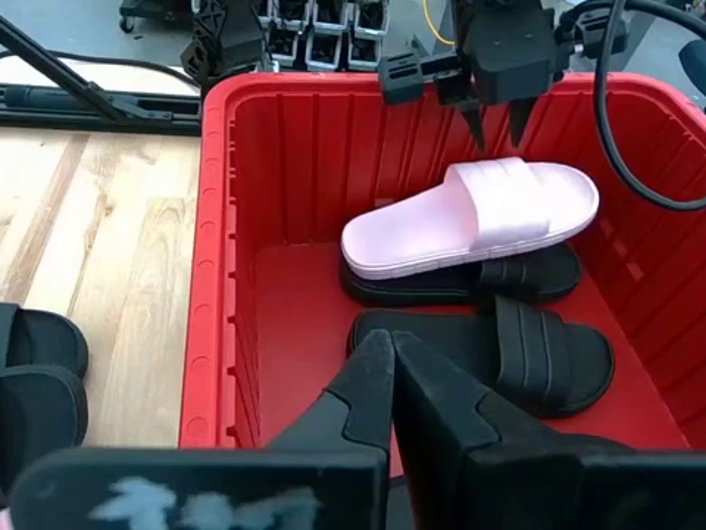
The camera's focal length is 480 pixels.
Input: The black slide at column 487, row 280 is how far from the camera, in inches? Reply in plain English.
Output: Measured from the camera, the black slide at column 487, row 280 is 18.9 inches away.
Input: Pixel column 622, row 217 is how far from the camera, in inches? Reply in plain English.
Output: Measured from the camera, pixel column 622, row 217 is 20.4 inches away.
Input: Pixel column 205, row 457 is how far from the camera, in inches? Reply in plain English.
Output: Measured from the camera, pixel column 205, row 457 is 1.3 inches away.
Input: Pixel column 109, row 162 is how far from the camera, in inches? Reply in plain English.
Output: Measured from the camera, pixel column 109, row 162 is 23.8 inches away.
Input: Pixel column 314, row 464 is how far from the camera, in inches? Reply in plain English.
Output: Measured from the camera, pixel column 314, row 464 is 1.3 inches away.
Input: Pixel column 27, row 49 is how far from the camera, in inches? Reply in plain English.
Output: Measured from the camera, pixel column 27, row 49 is 21.6 inches away.
